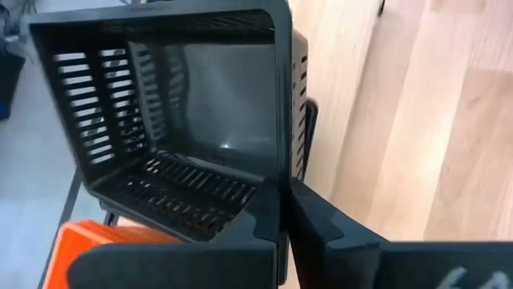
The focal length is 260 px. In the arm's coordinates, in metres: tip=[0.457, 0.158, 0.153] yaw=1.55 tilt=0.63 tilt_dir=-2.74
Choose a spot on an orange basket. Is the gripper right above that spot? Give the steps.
Orange basket: pixel (82, 235)
Going straight down, the gripper lands at: (316, 199)
Error right in the picture: about -0.160 m
Error up in the picture: about -0.027 m
Picture right, in the arm's axes = (cos(yaw), sin(yaw)) = (cos(1.55), sin(1.55)) = (0.021, 1.000)
Picture up, in the arm's axes = (-sin(yaw), cos(yaw)) = (-1.000, 0.021)
Move = error right * picture right + error up * picture up = -0.160 * (0.021, 1.000) + (-0.027) * (-1.000, 0.021) = (0.024, -0.161) m
Goal = tip + move = (0.457, 0.158) + (0.024, -0.161) = (0.481, -0.003) m
Length of the move = sqrt(0.024^2 + (-0.161)^2) = 0.163 m
Lined up (within 0.02 m)? 0.163 >= 0.02, so no
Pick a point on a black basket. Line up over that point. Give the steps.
Black basket: pixel (177, 73)
Going straight down, the gripper lands at: (316, 199)
Error right in the picture: about -0.084 m
Error up in the picture: about 0.088 m
Picture right, in the arm's axes = (cos(yaw), sin(yaw)) = (cos(1.55), sin(1.55)) = (0.021, 1.000)
Picture up, in the arm's axes = (-sin(yaw), cos(yaw)) = (-1.000, 0.021)
Move = error right * picture right + error up * picture up = -0.084 * (0.021, 1.000) + 0.088 * (-1.000, 0.021) = (-0.090, -0.082) m
Goal = tip + move = (0.457, 0.158) + (-0.090, -0.082) = (0.367, 0.076) m
Length of the move = sqrt((-0.090)^2 + (-0.082)^2) = 0.122 m
Lined up before the move (within 0.02 m)? 0.122 >= 0.02, so no
